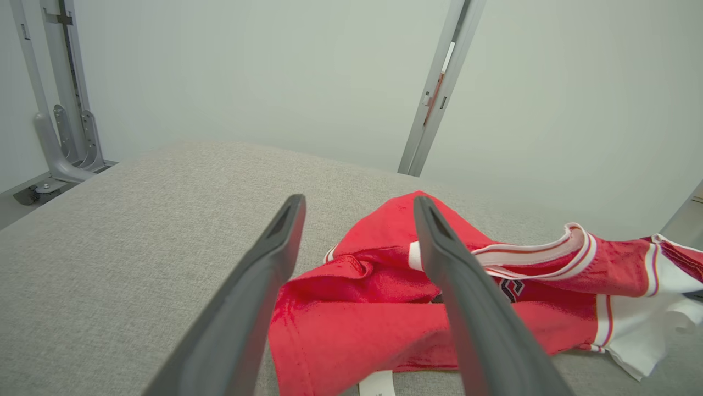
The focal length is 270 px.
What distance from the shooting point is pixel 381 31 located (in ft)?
2.24

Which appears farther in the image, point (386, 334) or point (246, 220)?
point (246, 220)

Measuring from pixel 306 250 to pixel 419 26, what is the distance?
0.66m

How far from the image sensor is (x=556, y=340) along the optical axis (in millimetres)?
231

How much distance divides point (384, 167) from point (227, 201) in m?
0.59

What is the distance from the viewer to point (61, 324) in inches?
7.00

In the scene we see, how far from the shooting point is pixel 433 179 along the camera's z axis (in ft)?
2.83

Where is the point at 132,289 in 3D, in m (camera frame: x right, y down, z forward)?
(-0.178, 0.081, 0.210)

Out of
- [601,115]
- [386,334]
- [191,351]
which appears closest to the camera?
[191,351]

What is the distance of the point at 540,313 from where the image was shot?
22.9cm

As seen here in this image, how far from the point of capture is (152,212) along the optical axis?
0.29m

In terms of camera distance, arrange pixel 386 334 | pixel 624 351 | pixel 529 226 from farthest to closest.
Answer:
pixel 529 226 > pixel 624 351 > pixel 386 334

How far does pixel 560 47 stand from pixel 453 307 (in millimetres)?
901

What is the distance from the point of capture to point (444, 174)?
0.86 m

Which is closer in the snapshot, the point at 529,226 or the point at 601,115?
the point at 529,226

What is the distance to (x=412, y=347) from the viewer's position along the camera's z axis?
0.19 metres

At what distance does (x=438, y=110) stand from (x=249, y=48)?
54.8 cm

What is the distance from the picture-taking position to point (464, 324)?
0.06 metres

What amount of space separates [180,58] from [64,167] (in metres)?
0.47

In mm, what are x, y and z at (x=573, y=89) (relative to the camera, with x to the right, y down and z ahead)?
(620, -279, 728)

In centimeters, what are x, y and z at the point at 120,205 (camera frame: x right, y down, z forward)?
(-25.8, 1.8, 29.0)

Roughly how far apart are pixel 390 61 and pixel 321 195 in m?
0.51

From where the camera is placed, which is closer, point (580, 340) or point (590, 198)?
point (580, 340)
